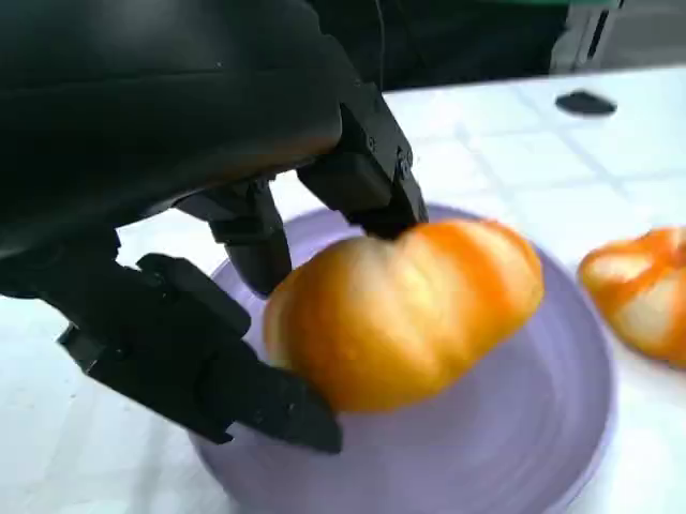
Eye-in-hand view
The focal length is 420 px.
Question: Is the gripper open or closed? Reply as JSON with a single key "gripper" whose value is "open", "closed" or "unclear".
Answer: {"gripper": "open"}

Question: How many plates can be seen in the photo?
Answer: There is one plate in the photo.

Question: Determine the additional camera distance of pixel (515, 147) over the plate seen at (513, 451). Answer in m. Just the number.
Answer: 0.207

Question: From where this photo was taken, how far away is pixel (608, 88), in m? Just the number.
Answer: 0.468

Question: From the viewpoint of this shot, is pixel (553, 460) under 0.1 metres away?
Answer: nope

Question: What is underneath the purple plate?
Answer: The purple plate is on a white surface with a grid of lines.

